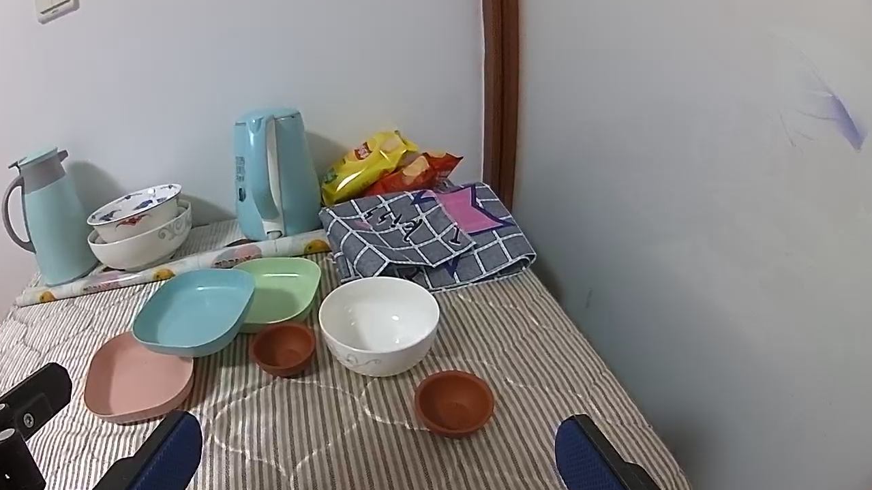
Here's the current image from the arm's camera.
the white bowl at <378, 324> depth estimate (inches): 18.4
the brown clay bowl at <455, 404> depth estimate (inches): 15.2
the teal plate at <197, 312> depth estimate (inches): 18.7
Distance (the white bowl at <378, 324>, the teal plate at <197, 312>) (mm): 220
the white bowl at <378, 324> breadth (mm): 118
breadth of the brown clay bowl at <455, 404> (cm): 7.3
